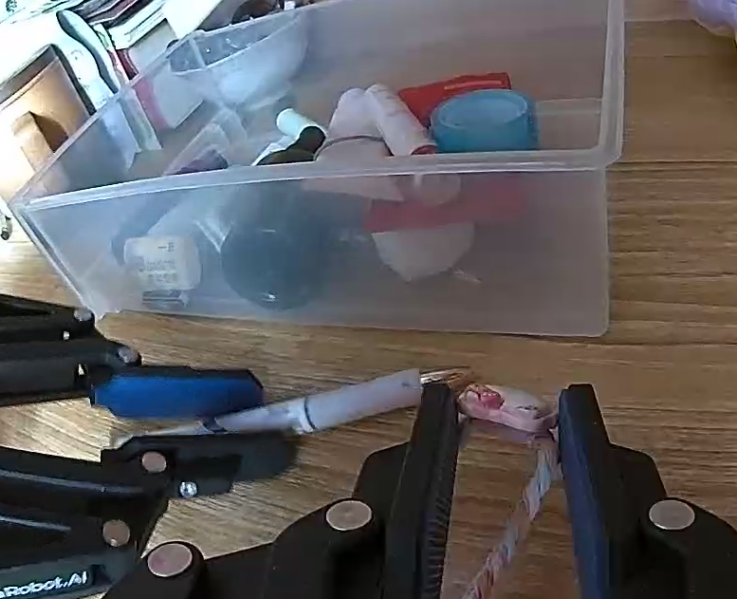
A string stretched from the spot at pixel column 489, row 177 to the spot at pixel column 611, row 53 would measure 0.064 m.
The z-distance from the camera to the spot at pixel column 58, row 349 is 0.174 m.
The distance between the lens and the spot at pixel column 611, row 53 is 0.156 m.
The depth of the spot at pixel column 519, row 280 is 0.168 m.
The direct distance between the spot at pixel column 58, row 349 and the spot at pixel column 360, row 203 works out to 0.111 m.
